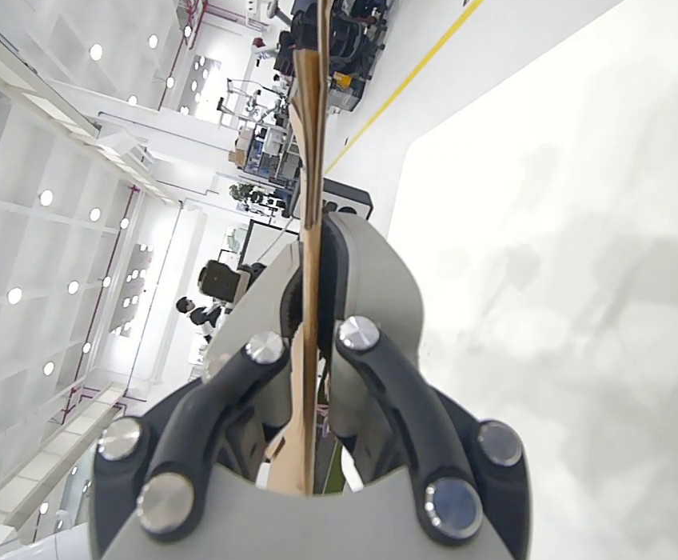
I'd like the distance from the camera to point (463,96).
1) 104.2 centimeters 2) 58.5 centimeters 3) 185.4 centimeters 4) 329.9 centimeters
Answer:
3
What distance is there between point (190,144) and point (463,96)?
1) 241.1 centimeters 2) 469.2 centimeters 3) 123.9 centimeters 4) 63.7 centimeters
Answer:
2
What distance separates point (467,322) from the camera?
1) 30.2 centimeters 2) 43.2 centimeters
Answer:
2
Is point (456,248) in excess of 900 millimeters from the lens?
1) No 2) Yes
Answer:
1
